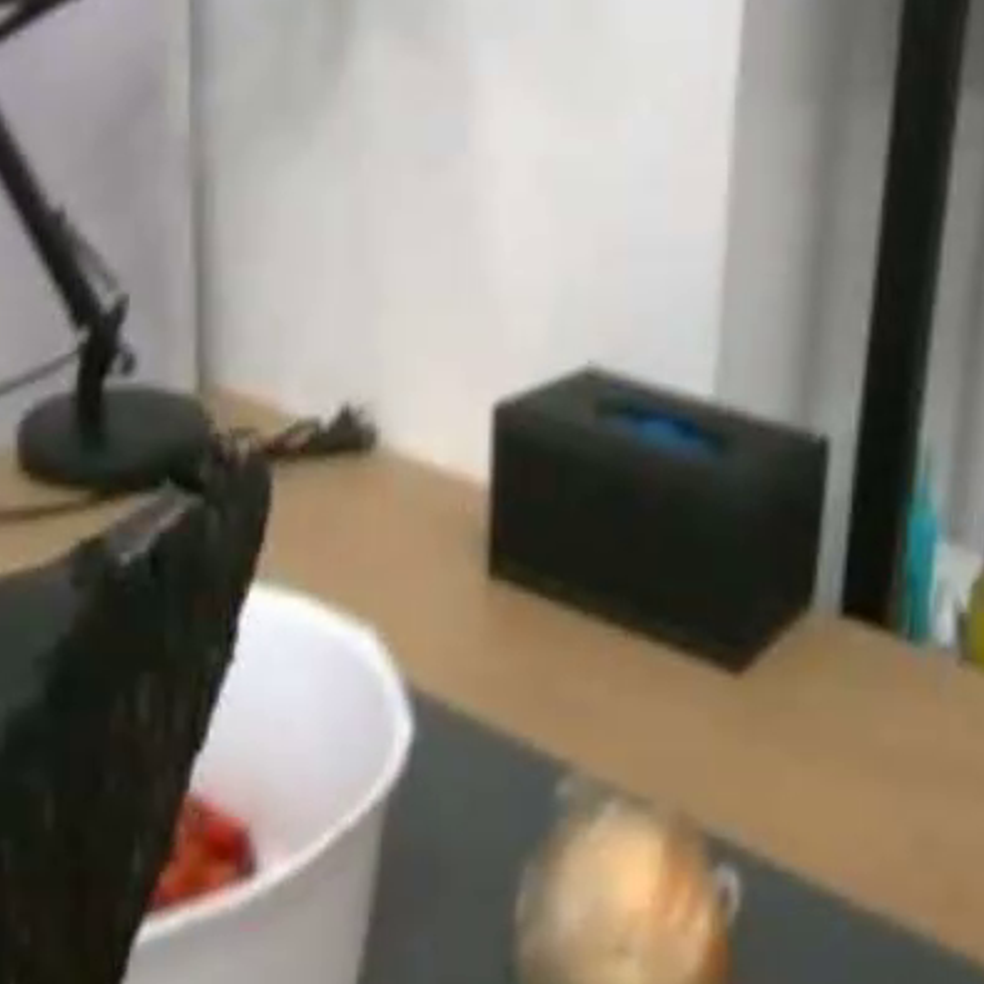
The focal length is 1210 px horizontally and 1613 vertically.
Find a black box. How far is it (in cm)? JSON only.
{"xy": [656, 509], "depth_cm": 77.4}
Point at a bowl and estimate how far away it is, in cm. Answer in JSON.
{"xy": [240, 982], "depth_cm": 39.5}
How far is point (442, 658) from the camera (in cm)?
74.4
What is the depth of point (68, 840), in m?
0.086
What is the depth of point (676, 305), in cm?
89.2
